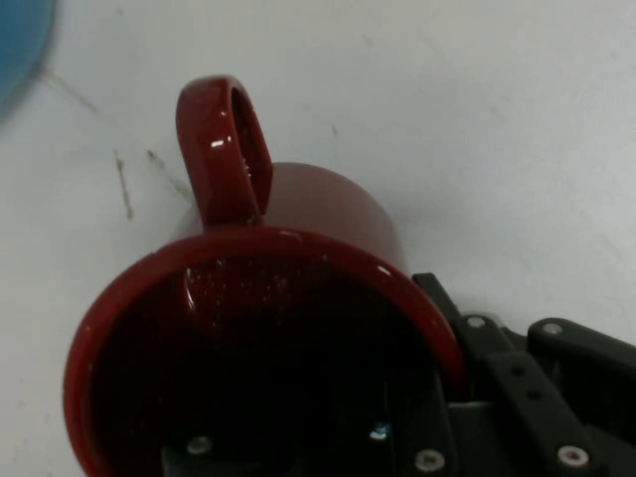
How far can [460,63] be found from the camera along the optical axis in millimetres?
220

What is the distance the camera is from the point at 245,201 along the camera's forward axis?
136mm

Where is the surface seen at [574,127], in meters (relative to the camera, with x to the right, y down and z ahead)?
(0.090, -0.039, 0.212)

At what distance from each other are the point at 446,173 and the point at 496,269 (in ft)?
0.130

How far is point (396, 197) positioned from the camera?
0.226 meters

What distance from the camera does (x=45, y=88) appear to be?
25.7 centimetres

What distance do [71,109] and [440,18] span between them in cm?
15.5

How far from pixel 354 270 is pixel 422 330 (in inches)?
0.83

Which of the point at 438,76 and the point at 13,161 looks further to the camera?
the point at 13,161

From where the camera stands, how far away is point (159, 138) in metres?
0.247

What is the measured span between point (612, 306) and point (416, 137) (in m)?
0.091

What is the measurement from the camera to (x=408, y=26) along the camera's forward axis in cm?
22.4

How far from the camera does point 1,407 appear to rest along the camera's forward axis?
0.265m

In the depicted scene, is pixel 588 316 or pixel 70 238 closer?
pixel 588 316

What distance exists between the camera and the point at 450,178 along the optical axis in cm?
22.2

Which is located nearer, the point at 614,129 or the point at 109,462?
the point at 109,462

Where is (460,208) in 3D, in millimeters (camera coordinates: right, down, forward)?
(52, -11, 221)

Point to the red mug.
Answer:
[299, 258]
